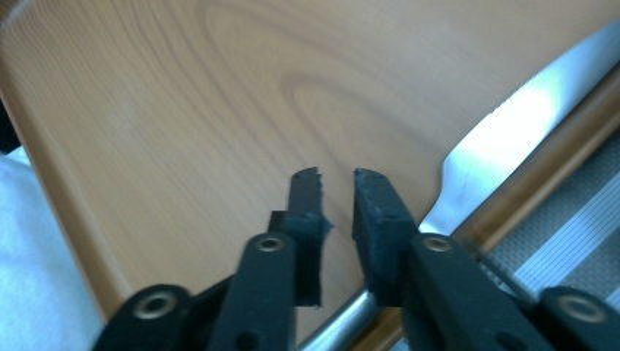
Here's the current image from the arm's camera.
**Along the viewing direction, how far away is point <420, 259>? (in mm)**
63 mm

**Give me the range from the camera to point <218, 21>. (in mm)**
187 mm

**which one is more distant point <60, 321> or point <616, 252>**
point <60, 321>

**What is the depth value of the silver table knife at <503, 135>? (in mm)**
118 mm

